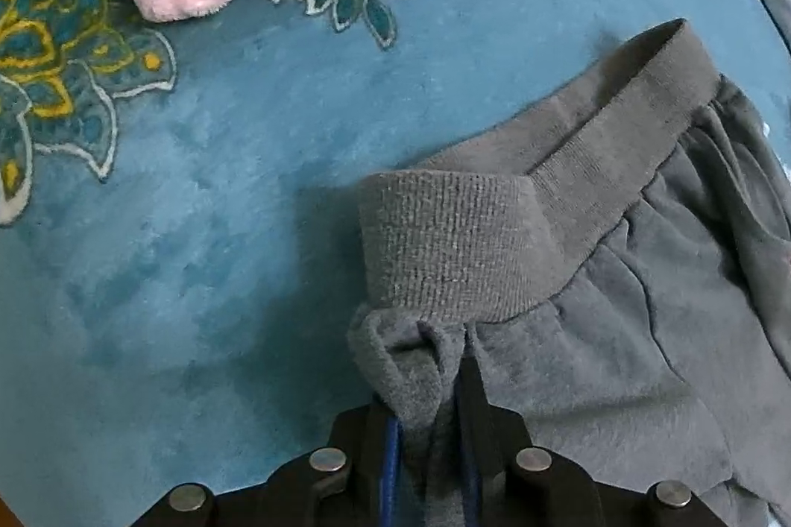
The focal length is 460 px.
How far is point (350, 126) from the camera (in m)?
0.172
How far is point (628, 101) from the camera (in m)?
0.205
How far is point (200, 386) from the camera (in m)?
0.142
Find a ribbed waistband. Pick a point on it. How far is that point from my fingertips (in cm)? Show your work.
Where the fingertips would meet: at (414, 368), depth ≈ 13.1 cm
Ribbed waistband: at (470, 234), depth ≈ 14.5 cm
Forward = object depth - fingertip depth = 14.5 - 13.1 = 1.4 cm
Right of the fingertips ≈ 1.8 cm
Down from the fingertips ≈ -3.9 cm
Distance = √(forward² + right² + down²) = √(1.4² + 1.8² + (-3.9)²) = 4.5 cm
